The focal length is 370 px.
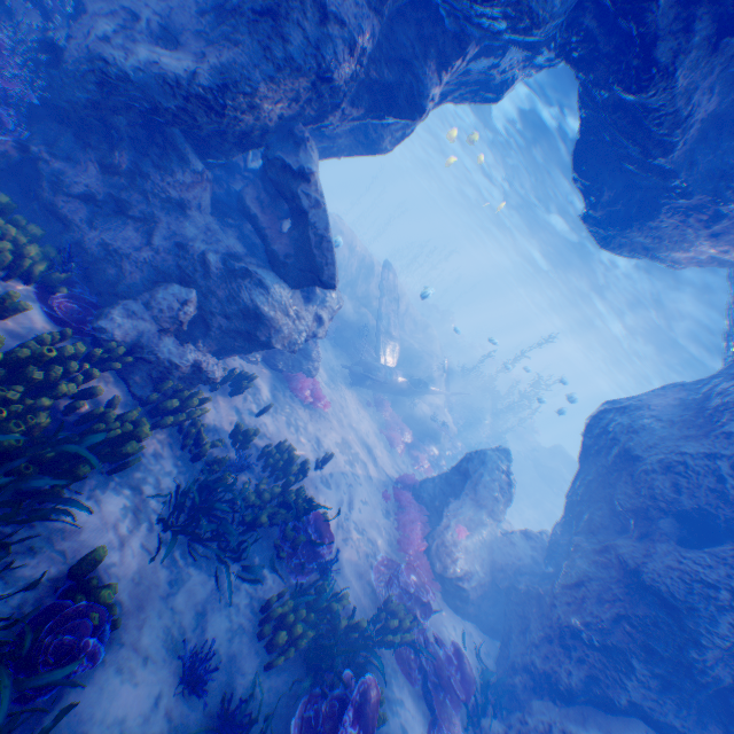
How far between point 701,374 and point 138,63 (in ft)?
91.0

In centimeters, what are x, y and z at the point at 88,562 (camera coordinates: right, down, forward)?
(-320, 225, 422)

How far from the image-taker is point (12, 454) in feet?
13.4

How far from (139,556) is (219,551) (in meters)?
1.27

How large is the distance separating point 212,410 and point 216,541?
2963 mm

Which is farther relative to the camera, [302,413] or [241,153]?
[302,413]

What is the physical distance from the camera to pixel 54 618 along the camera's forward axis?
3746mm

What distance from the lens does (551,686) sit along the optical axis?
804cm

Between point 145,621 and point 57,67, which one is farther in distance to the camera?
point 57,67

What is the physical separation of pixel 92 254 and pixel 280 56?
16.0ft

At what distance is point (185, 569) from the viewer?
18.8 ft

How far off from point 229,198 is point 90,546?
774cm

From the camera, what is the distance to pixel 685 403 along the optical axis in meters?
9.98

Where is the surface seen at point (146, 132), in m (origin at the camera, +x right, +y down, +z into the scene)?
(-4.19, -4.45, 6.96)

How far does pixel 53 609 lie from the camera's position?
149 inches

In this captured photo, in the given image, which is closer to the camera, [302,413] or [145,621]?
[145,621]

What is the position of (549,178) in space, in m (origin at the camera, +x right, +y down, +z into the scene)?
(9.39, -9.69, 18.84)

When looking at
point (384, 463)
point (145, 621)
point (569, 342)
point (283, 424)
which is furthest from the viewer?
point (569, 342)

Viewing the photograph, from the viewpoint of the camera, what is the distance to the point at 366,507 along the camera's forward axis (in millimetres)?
10719

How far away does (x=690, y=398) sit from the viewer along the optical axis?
9977mm

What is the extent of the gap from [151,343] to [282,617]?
524 cm

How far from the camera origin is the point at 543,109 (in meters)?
14.7

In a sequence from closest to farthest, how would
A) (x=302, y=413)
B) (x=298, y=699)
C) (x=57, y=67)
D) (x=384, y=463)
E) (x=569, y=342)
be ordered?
(x=298, y=699) → (x=57, y=67) → (x=302, y=413) → (x=384, y=463) → (x=569, y=342)
